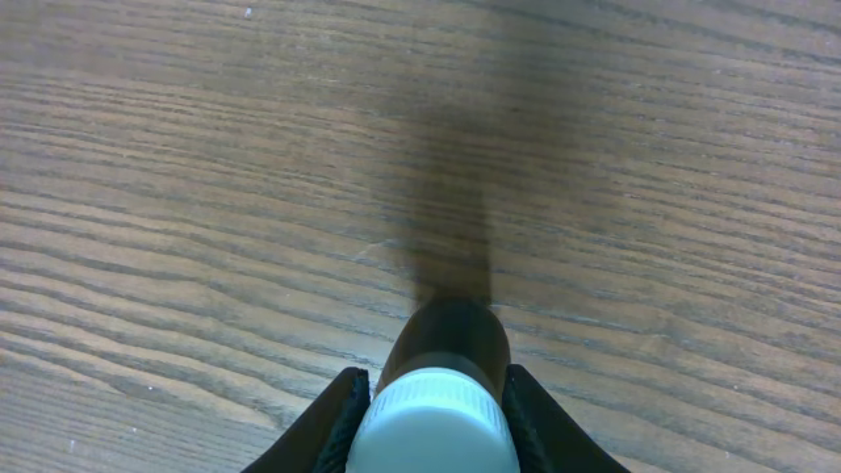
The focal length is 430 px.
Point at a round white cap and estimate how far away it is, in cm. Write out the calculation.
Position in the image: (434, 428)
Endpoints: (363, 420), (505, 420)
Span in the image = 505 - 363 = 142 px
Actual span ~ 2.3 cm
Depth = focal length * actual span / span in the image = 430 * 2.3 / 142 = 7.0 cm
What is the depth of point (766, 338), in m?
0.17
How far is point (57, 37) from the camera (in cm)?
20.9
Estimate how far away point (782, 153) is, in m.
0.17
